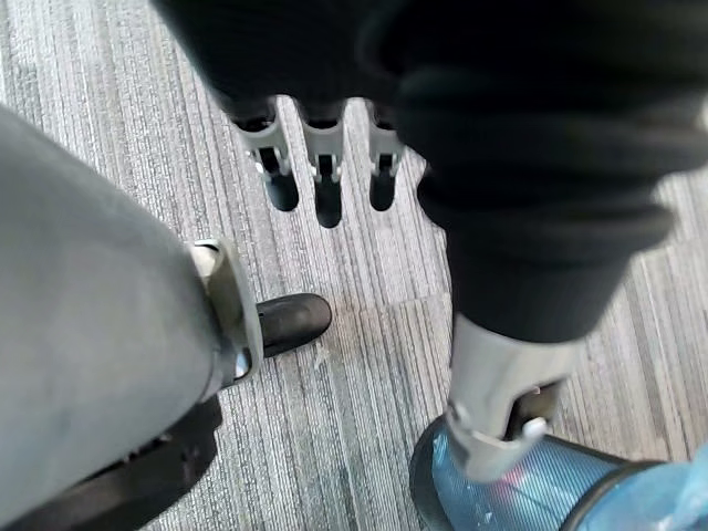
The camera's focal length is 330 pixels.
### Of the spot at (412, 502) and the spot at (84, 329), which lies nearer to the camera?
the spot at (84, 329)

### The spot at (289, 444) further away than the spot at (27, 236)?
yes

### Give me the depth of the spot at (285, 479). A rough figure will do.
16 inches

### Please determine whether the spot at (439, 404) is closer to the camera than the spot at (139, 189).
no

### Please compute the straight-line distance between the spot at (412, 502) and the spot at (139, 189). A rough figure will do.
20 inches

